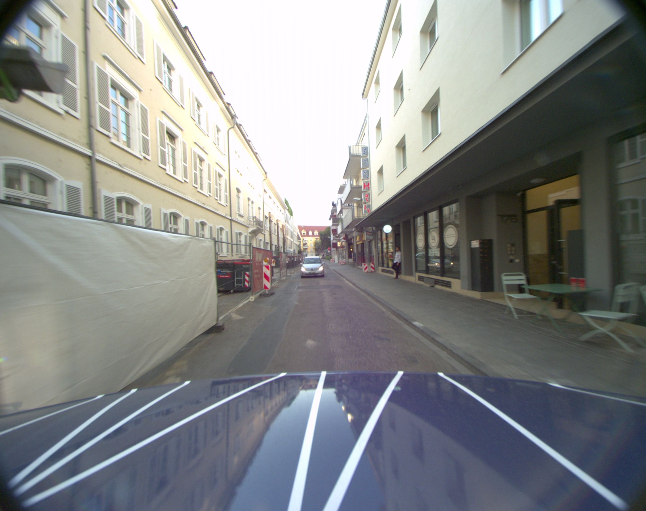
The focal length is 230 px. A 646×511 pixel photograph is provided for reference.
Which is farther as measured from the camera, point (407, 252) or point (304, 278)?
point (304, 278)

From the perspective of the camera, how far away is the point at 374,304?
25.6 feet

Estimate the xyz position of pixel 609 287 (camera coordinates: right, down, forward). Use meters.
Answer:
(4.50, 0.46, 3.58)

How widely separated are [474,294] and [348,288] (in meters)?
6.10

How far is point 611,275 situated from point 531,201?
364 cm

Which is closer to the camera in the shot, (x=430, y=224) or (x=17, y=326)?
(x=17, y=326)

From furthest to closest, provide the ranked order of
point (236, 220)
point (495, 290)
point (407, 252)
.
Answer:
point (236, 220), point (407, 252), point (495, 290)

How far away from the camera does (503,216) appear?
639cm

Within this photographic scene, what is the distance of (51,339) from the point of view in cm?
171

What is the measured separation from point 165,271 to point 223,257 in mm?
14701

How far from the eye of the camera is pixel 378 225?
639 inches

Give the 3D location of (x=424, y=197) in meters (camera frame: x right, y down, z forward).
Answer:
(3.54, -2.12, 8.00)

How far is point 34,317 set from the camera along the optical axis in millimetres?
1628

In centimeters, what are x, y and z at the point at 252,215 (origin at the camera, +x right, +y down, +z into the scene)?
(-826, -490, 2615)

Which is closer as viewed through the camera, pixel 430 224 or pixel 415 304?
pixel 415 304

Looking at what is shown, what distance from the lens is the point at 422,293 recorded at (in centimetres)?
867

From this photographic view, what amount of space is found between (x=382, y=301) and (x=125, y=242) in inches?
281

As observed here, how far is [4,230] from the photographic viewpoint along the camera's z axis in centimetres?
151

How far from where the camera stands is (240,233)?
69.4ft

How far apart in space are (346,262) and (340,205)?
1083 cm

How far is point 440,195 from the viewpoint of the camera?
25.6 feet

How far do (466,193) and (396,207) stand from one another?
2923mm

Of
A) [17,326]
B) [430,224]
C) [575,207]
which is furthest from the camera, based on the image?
[430,224]
